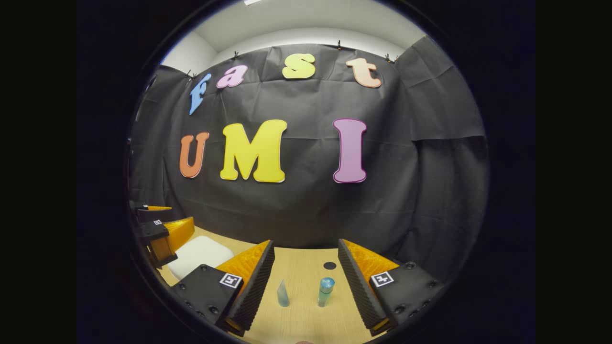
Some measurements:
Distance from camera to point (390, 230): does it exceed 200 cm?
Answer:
No.
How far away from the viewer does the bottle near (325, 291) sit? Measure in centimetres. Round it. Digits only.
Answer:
32
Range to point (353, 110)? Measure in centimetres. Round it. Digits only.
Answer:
66
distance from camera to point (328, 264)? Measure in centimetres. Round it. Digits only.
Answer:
63
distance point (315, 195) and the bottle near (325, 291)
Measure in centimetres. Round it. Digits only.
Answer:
48
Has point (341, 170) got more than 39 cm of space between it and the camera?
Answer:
Yes.
